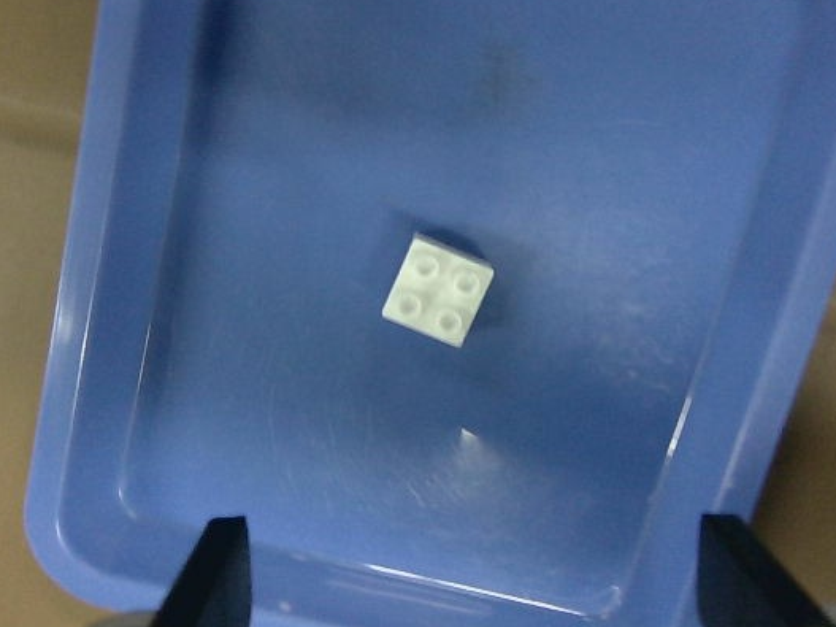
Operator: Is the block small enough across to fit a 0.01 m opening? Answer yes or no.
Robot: No.
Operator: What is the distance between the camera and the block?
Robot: Close to 0.270 m.
